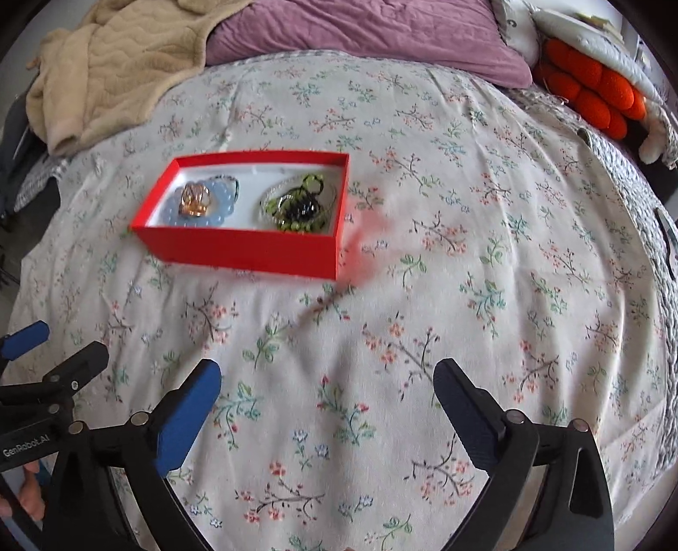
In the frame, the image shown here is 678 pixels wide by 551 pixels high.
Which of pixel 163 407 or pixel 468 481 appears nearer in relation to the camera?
pixel 163 407

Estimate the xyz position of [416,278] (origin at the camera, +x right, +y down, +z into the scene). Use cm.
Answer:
(6.2, 0.2, 20.4)

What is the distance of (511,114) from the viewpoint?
30.3 centimetres

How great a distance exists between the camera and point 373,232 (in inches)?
9.16

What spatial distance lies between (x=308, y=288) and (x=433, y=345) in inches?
4.09

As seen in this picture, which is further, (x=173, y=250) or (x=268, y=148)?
(x=268, y=148)

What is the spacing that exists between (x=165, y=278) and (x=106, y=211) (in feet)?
0.634

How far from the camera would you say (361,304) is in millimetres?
194

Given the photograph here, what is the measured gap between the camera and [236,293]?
201 mm

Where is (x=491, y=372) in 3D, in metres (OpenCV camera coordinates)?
(0.116, 0.072, 0.168)

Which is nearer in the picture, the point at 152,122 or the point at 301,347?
the point at 301,347

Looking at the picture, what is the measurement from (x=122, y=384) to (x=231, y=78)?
1.552 ft

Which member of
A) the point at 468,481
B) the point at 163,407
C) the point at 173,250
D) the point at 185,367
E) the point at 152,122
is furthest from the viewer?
the point at 152,122

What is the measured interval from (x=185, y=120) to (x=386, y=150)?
12.61 inches

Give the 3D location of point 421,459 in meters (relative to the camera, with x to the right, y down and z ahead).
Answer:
(0.056, 0.121, 0.139)

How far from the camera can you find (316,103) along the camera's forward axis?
1.047 ft

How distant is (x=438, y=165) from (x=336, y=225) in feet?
0.598

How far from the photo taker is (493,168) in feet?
0.891

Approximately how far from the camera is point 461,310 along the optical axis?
0.192 m

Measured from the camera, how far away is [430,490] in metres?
0.126

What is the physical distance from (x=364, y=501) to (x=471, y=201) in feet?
0.940

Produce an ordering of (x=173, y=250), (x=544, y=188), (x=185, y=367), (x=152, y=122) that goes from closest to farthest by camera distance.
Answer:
1. (x=185, y=367)
2. (x=173, y=250)
3. (x=544, y=188)
4. (x=152, y=122)

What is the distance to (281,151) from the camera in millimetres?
211
